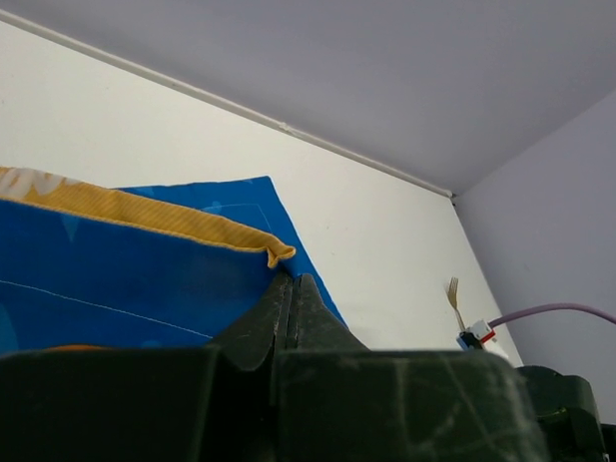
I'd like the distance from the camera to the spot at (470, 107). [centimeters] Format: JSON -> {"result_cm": 78.2}
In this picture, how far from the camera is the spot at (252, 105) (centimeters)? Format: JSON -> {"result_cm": 69.3}
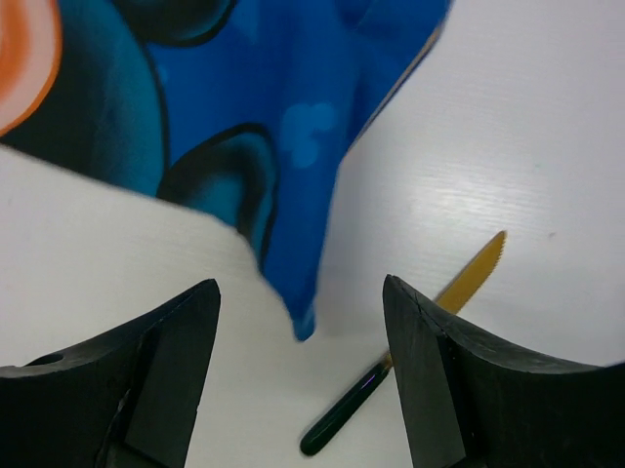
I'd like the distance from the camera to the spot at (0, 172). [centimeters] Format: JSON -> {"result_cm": 28.5}
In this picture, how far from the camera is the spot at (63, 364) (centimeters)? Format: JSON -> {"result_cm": 7.1}
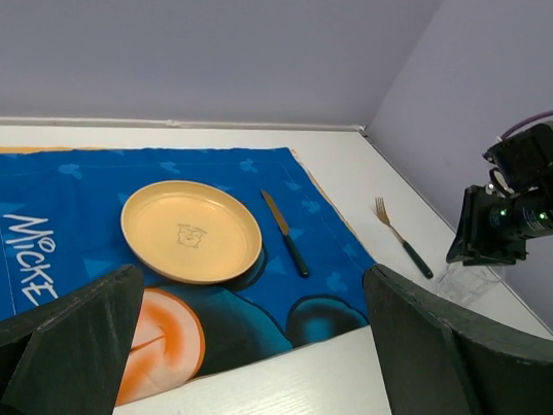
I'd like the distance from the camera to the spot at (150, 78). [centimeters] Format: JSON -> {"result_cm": 72.5}
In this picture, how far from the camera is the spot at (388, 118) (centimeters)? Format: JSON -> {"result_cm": 105.3}
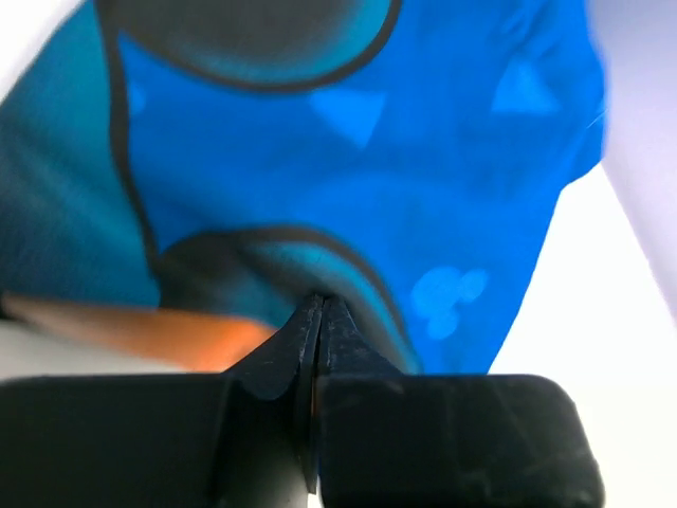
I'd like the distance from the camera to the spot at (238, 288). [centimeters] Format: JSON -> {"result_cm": 16.0}
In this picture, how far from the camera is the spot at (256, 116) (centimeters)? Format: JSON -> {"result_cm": 15.4}
